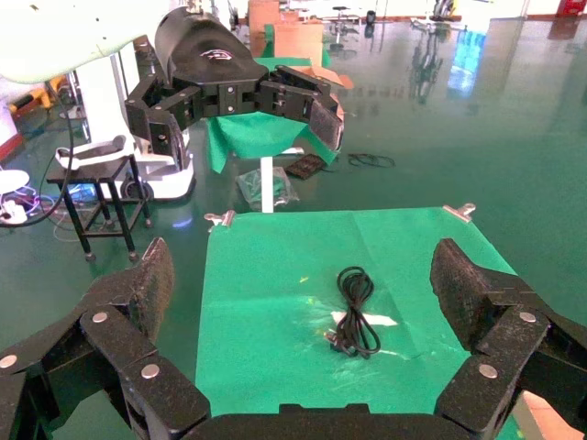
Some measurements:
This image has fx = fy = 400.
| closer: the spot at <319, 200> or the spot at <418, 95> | The spot at <319, 200>. |
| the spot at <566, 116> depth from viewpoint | 10.7 ft. |
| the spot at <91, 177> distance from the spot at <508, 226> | 6.2 ft. |
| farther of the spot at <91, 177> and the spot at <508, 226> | The spot at <508, 226>. |
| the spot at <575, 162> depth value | 8.5 ft. |
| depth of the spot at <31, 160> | 7.9 ft. |
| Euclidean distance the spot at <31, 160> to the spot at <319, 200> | 5.9 ft. |
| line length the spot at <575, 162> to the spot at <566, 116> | 2.9 ft. |
